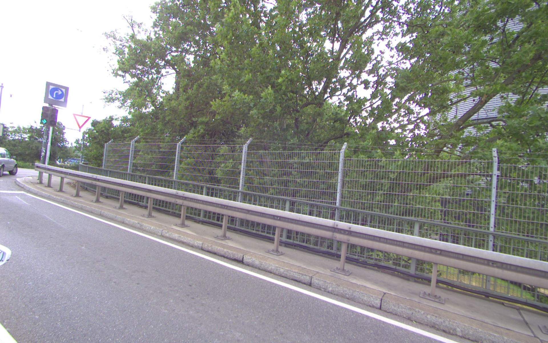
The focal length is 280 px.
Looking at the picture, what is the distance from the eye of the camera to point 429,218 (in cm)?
547

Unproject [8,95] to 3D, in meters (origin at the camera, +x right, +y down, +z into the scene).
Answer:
(-21.47, -6.52, 22.72)

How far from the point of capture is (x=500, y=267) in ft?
11.9

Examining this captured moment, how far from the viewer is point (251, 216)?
558cm

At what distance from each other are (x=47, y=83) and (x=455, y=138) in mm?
17067

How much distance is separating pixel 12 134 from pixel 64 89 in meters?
46.6

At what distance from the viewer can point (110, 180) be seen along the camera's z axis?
27.2ft

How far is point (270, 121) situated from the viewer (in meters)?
7.97

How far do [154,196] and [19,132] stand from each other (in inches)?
2150

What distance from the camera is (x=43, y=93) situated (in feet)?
43.9

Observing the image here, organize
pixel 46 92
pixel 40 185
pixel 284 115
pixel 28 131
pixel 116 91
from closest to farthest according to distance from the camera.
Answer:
pixel 284 115, pixel 40 185, pixel 46 92, pixel 116 91, pixel 28 131

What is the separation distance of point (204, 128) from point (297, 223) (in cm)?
741

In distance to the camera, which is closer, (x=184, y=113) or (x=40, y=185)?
(x=40, y=185)

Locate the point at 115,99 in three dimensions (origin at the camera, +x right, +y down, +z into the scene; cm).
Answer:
(-1172, -561, 2070)

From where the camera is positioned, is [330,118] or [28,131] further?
[28,131]

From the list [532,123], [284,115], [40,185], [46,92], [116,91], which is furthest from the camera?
[116,91]

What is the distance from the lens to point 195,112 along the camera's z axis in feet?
39.1

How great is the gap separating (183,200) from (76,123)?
11.8 m

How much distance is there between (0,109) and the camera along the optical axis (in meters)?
22.4

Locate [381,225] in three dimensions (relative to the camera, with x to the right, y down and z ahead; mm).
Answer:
(2354, 992, 6237)

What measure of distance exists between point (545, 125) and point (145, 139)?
13.5 meters

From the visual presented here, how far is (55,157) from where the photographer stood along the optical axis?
141 ft
